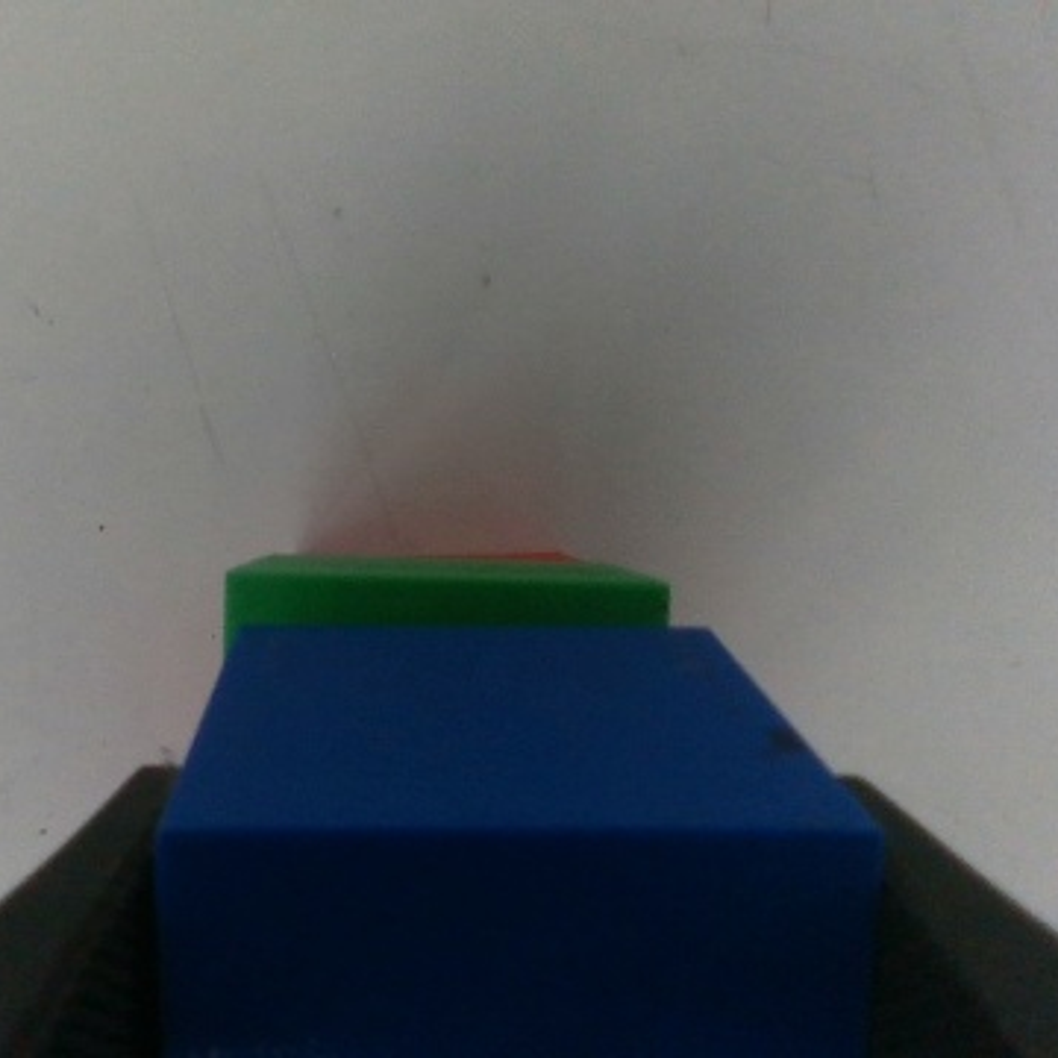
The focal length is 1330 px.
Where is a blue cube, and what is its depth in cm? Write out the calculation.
Position in the image: (521, 850)
Edges: (157, 843), (880, 843)
Span in the image = 880 - 157 = 723 px
True span ≈ 5.5 cm
Depth = focal length · true span / span in the image = 1330 · 5.5 / 723 = 10.1 cm
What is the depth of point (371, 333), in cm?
25.3
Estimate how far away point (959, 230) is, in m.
0.258
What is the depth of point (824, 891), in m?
0.103
